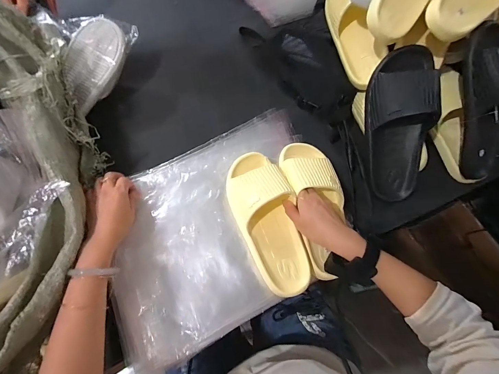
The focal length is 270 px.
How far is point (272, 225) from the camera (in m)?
0.432
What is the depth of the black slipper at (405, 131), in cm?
48.7
